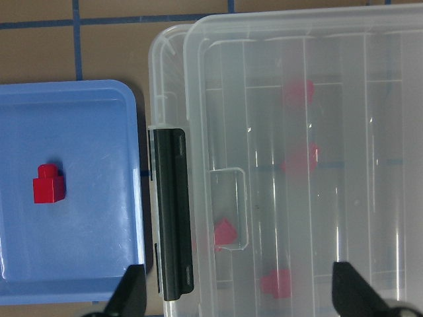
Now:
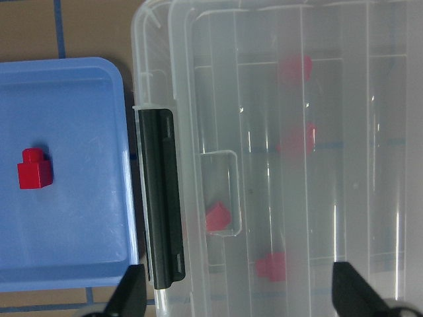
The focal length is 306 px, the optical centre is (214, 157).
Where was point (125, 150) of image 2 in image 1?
[136, 167]
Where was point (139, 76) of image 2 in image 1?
[155, 98]
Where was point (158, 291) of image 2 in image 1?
[168, 303]
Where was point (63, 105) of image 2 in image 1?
[78, 124]
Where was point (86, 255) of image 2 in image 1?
[94, 269]
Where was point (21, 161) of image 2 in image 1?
[36, 176]
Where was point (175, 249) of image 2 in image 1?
[185, 261]
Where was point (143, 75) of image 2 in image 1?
[159, 98]
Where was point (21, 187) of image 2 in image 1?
[35, 201]
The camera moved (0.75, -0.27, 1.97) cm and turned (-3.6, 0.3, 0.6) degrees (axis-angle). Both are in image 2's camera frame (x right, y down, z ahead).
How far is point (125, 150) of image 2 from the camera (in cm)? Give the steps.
In image 1: (136, 167)
Lens distortion: small
Without the rotation = (136, 167) rotated by (3.6, -0.3, -0.6) degrees = (134, 149)
Disparity in x = 134 - 125 = 9 px, too small to triangulate
Depth ≈ 43.4 cm
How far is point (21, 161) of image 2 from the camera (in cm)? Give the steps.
In image 1: (36, 176)
Lens distortion: small
Without the rotation = (36, 176) rotated by (3.6, -0.3, -0.6) degrees = (34, 159)
Disparity in x = 34 - 21 = 13 px
Pixels from centre = 34 - 214 = -180 px
Depth = (focal length · move right - pixels from centre · move ahead) / disparity = (306 · 0.75 - (-180) · 1.97) / 13 = (229.5 - (-354.6)) / 13 = 584.1 / 13 = 44.9 cm
